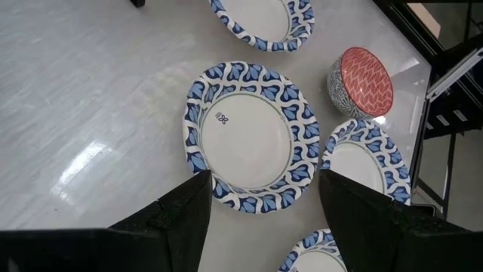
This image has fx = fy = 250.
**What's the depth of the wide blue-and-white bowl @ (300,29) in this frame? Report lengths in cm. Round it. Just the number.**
38

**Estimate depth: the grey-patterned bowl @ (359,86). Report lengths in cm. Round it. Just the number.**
38

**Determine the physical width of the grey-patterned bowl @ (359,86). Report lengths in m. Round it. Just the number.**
0.12

